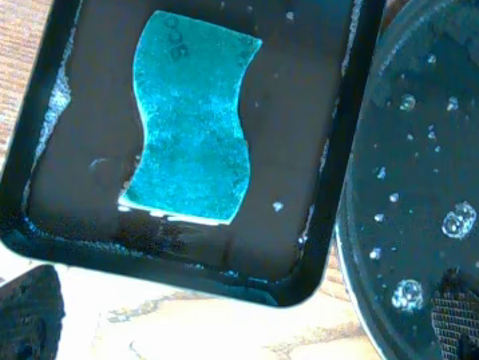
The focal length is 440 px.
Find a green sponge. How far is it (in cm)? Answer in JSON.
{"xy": [187, 185], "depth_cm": 27.4}
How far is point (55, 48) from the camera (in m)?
0.252
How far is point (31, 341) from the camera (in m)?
0.083
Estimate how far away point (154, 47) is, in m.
0.269
